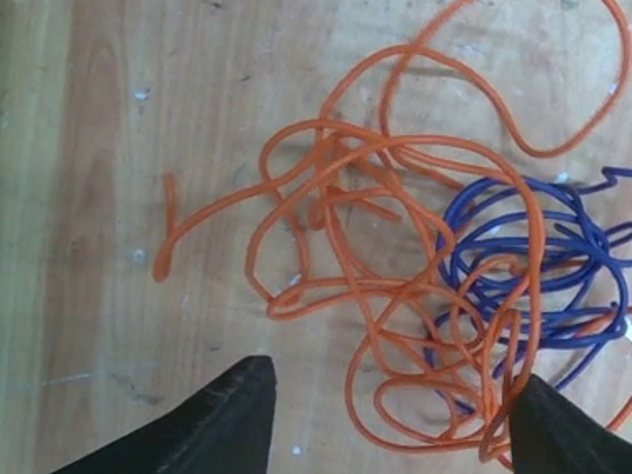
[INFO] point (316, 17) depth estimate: 18.1 cm
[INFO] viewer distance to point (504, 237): 18.7 cm
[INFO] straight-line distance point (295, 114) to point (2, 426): 11.4 cm
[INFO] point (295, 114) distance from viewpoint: 18.5 cm
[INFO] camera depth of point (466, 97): 18.3 cm
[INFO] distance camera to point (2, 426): 19.8 cm
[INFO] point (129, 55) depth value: 18.3 cm
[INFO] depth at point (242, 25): 18.2 cm
